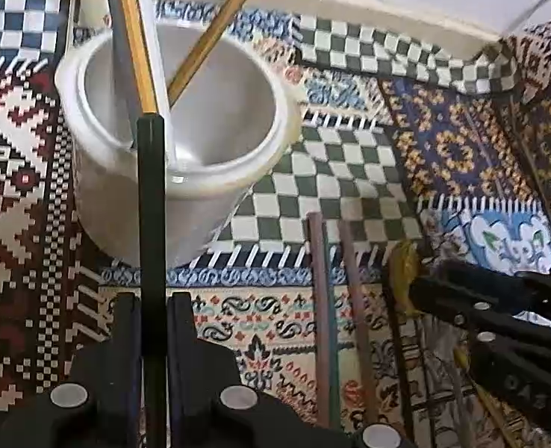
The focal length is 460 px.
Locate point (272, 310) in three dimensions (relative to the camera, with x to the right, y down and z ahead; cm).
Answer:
(0.0, 4.5, 24.2)

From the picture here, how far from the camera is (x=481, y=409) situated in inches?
10.33

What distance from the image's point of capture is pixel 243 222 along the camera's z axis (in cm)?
25.9

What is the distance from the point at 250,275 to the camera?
9.64 inches

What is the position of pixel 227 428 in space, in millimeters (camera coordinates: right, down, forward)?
(-7, 37, 77)

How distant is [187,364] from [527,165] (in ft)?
1.389

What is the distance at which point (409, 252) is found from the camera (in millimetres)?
275

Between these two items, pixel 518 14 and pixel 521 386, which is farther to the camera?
pixel 518 14

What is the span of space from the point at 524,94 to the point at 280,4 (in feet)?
0.802

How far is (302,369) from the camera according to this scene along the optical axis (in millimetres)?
233

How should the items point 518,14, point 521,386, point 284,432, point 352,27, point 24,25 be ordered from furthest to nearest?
1. point 518,14
2. point 352,27
3. point 24,25
4. point 521,386
5. point 284,432

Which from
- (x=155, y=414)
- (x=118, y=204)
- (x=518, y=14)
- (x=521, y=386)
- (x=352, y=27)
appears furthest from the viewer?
(x=518, y=14)

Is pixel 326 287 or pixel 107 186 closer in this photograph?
pixel 107 186

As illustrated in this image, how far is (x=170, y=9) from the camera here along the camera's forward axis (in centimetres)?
29.7

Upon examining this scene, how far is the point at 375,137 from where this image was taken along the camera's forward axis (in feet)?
1.089

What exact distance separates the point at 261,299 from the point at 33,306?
0.382 feet

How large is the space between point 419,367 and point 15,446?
244 mm

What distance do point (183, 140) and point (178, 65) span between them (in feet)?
0.149

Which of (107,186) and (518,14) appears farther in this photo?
(518,14)

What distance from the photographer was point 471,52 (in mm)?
427

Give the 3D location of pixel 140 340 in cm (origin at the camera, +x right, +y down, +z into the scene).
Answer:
(-2.8, 2.5, 9.4)

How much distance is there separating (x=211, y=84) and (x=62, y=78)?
0.234 ft

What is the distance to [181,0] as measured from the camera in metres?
0.302
